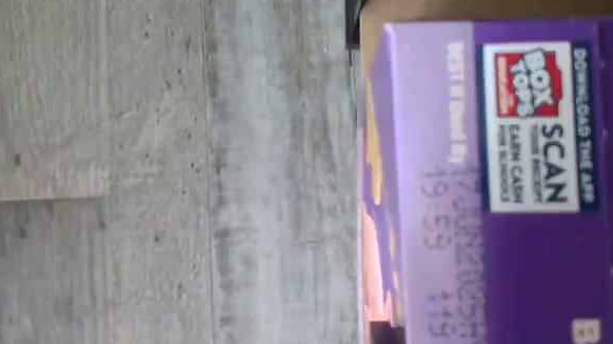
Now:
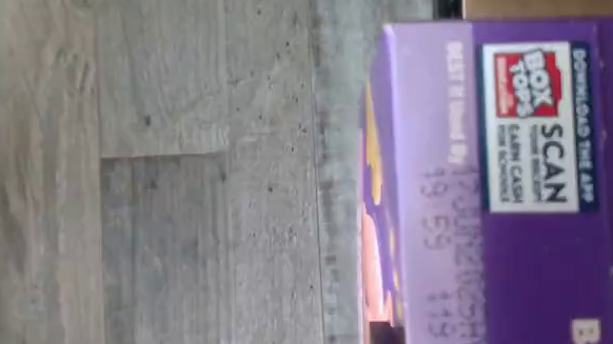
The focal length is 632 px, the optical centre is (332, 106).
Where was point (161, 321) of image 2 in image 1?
out of view
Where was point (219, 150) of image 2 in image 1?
[98, 194]
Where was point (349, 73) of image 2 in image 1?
[250, 104]
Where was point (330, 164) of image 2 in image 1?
[226, 209]
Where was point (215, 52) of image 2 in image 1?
[95, 80]
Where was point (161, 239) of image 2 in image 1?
[31, 296]
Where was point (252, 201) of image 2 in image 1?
[135, 252]
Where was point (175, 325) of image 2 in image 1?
out of view
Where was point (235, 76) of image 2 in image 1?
[118, 108]
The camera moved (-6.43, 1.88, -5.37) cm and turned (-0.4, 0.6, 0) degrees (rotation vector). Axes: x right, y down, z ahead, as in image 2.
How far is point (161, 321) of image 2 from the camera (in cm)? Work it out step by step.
In image 1: out of view, so can't triangulate
Estimated depth ≈ 41.7 cm
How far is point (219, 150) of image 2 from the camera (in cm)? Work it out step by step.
In image 1: (98, 194)
Lens distortion: small
Corrected for the turn = (98, 194) rotated by (0.4, -0.6, 0) degrees = (91, 190)
Parallax in x = 91 - 219 = -128 px
Pixels from centre = 91 - 332 = -241 px
Depth = (focal length · move right - pixels from centre · move ahead) / parallax = (632 · (-6.43) - (-241) · (-5.37)) / (-128) = (-4063.76 - 1294.17) / (-128) = -5357.93 / (-128) = 41.9 cm
